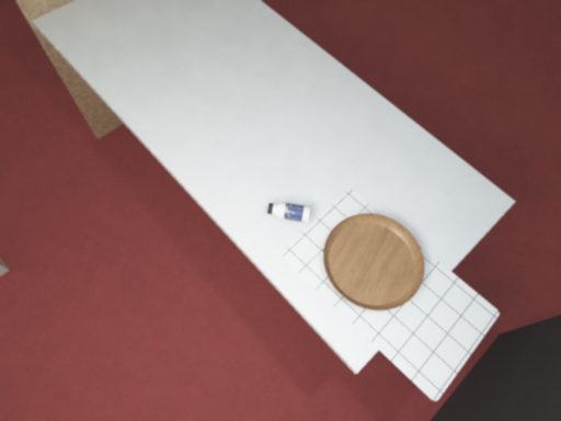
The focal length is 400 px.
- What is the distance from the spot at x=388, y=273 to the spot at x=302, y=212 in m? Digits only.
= 0.26
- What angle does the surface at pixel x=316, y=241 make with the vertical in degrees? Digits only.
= 90
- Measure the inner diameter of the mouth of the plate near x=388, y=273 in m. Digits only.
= 0.25
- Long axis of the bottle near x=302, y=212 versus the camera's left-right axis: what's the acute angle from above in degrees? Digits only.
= 9
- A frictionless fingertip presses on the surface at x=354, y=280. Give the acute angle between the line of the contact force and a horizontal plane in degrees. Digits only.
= 90
